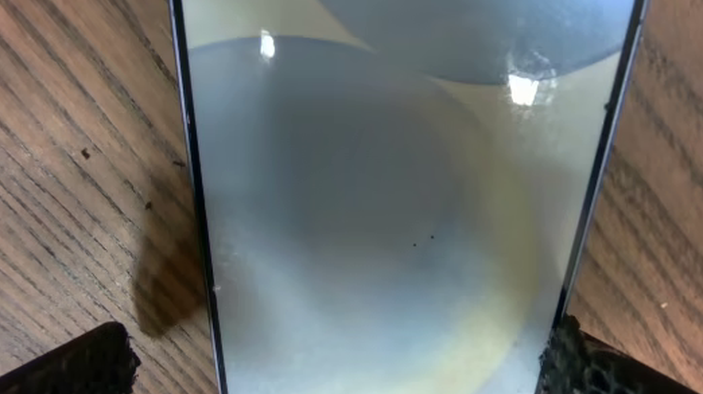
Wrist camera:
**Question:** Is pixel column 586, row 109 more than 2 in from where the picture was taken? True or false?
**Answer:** true

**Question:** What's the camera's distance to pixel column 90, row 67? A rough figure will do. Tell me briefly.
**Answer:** Around 3 in.

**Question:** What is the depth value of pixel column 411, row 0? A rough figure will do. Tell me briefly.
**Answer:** Around 3 in.

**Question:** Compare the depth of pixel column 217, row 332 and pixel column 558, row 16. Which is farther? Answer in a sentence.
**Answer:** I think pixel column 217, row 332.

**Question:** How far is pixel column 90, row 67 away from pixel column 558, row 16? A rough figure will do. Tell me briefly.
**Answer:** Roughly 3 in.

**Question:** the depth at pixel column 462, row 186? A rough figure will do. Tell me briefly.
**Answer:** About 3 in from the camera.

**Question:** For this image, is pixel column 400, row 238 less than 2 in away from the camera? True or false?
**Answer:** false

